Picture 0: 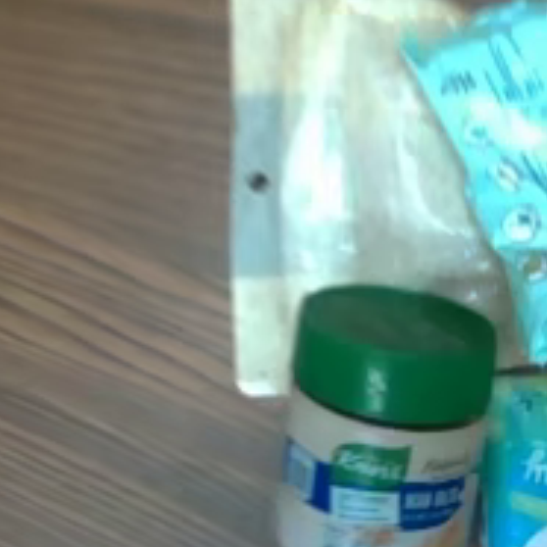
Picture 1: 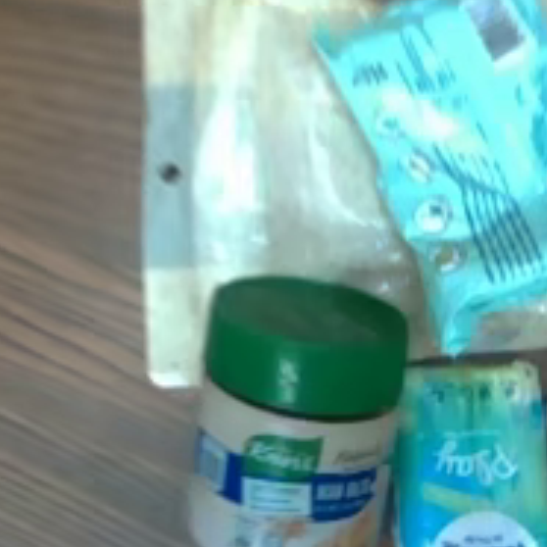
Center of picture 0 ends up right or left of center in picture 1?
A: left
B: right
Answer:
A
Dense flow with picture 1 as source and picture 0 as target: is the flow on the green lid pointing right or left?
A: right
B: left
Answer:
A
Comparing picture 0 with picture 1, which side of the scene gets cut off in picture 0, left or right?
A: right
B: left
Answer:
A
